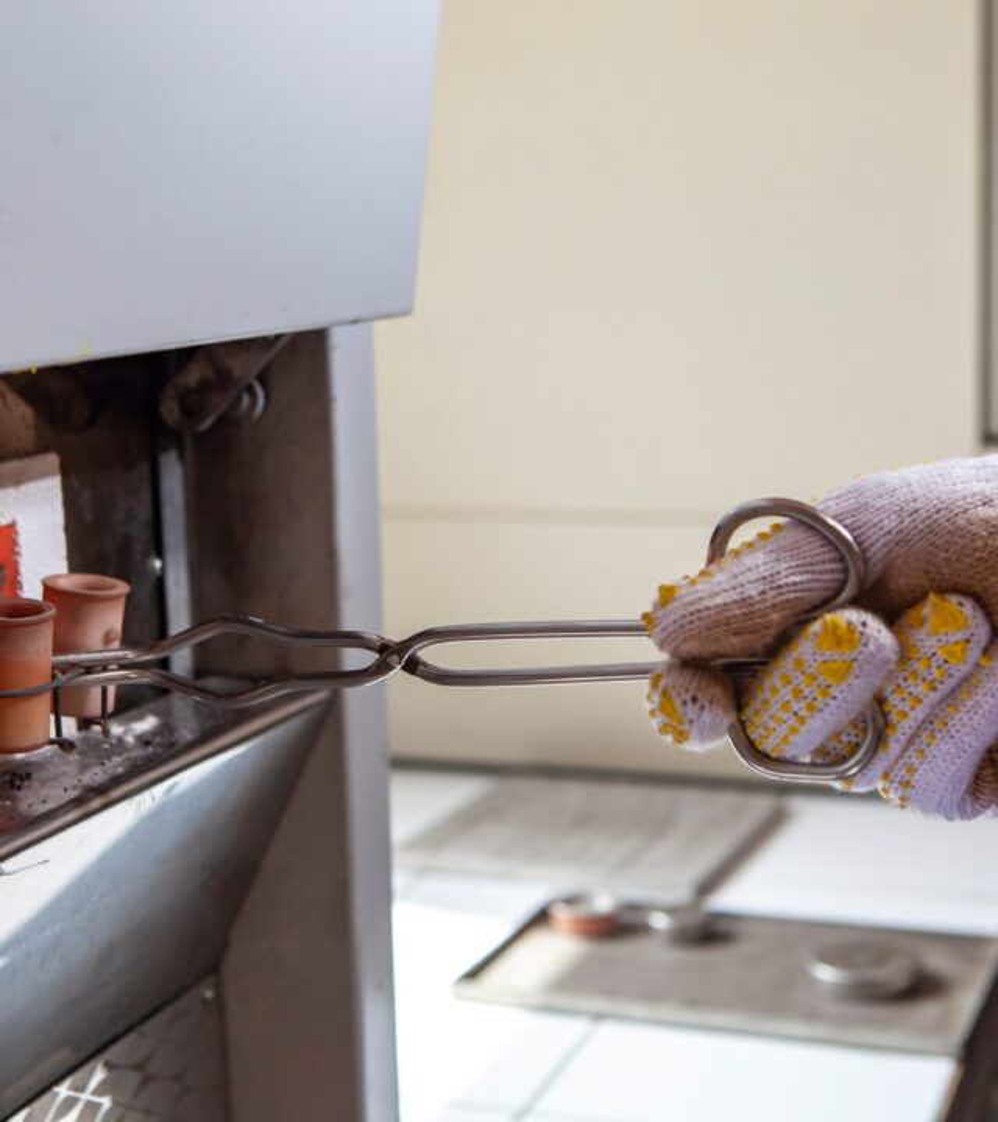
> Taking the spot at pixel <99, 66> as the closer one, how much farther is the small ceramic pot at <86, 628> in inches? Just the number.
4.9
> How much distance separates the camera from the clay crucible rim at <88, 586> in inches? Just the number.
32.3
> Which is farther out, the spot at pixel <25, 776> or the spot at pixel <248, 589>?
spot at pixel <248, 589>
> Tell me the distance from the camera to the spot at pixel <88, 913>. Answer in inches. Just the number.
31.5
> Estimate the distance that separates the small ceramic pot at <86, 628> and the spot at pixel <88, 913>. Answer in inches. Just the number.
3.2
